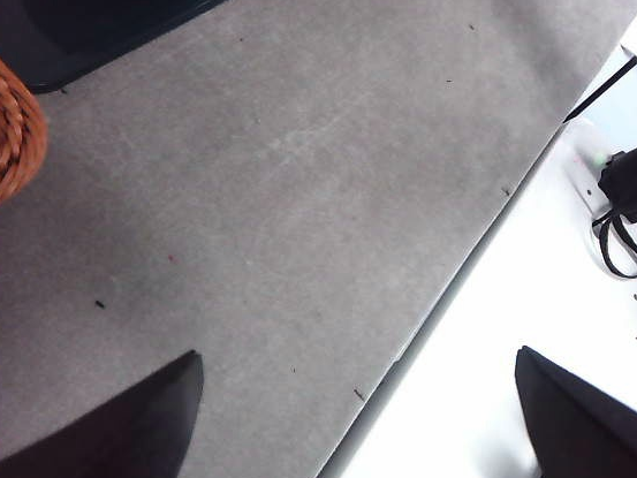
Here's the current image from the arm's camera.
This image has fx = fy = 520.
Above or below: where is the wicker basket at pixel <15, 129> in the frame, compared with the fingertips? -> Above.
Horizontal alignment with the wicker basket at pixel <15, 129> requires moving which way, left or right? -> Left.
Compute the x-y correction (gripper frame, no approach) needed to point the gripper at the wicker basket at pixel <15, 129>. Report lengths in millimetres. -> Left 146 mm, up 36 mm.
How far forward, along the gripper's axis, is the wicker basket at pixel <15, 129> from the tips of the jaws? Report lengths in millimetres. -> 117 mm.
